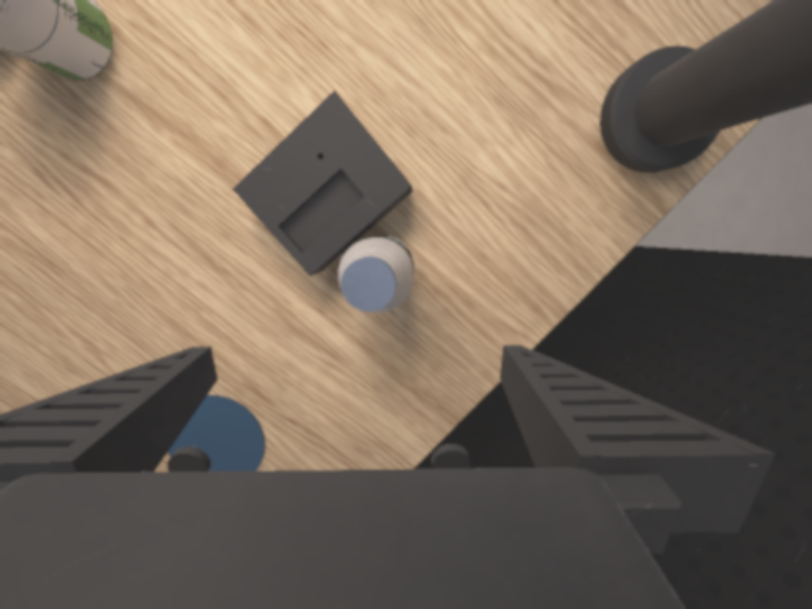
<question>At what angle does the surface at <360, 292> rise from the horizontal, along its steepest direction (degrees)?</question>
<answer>0°</answer>
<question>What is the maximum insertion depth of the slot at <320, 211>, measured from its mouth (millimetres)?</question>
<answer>8 millimeters</answer>
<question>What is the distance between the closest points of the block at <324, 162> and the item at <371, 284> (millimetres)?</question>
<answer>8 millimeters</answer>
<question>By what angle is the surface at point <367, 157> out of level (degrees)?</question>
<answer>0°</answer>
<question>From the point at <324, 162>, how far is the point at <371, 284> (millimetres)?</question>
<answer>129 millimeters</answer>
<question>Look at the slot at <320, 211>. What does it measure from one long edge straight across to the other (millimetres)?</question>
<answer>27 millimeters</answer>
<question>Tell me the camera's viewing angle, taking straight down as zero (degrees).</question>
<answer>11°</answer>
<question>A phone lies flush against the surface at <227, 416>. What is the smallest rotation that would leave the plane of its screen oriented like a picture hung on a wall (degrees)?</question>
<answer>90°</answer>
